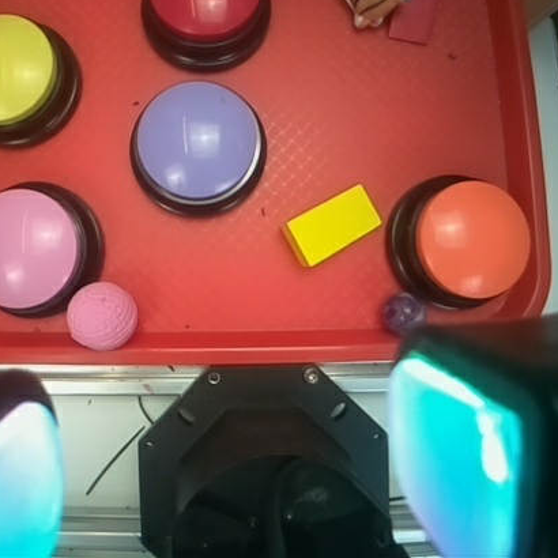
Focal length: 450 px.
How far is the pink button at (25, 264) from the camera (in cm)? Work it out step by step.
Physical size ≈ 7.3 cm
Edge pixels: (25, 188), (25, 315)
Size in pixels = 315 − 188 = 127 px
Distance = focal length × physical size / size in pixels = 450 × 7.3 / 127 = 25.9 cm
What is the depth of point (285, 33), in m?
0.298
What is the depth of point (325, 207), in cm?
27.5
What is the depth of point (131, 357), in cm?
26.7
